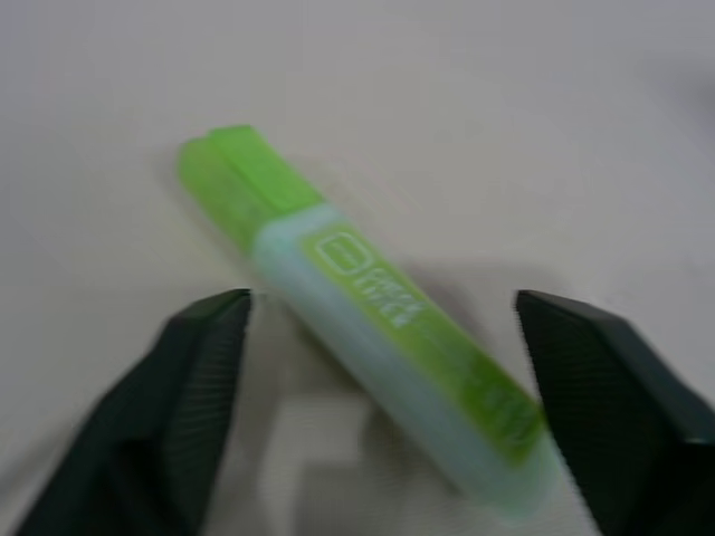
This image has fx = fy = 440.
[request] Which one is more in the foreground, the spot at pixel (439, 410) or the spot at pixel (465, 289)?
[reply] the spot at pixel (439, 410)
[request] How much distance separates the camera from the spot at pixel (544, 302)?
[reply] 91 mm
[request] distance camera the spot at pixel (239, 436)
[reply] 91 mm
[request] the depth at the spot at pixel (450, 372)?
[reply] 88 mm
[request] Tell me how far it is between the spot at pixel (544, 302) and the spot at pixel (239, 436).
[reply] 69 mm
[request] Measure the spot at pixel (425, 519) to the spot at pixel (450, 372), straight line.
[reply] 32 mm
